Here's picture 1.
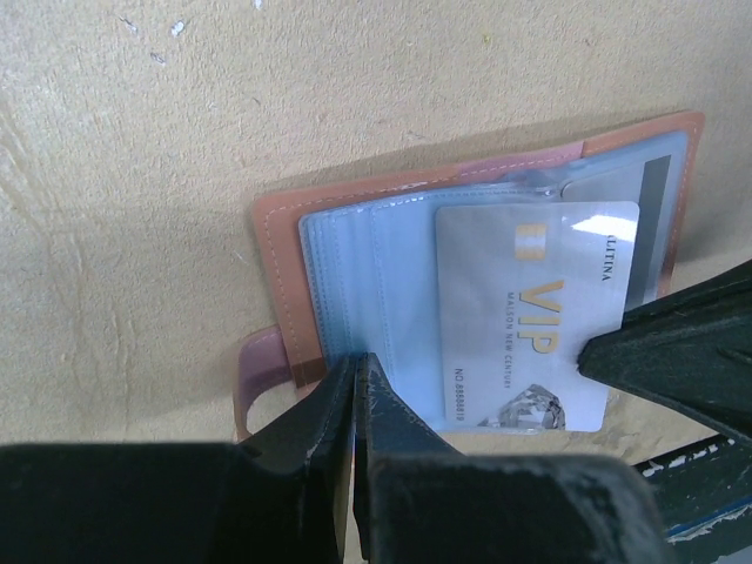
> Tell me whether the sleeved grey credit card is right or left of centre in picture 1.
Right
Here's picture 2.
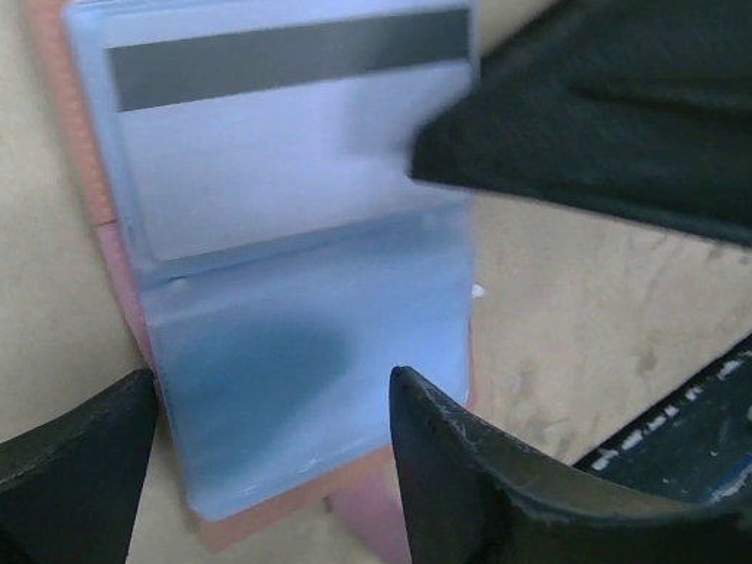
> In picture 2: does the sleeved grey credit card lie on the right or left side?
Left
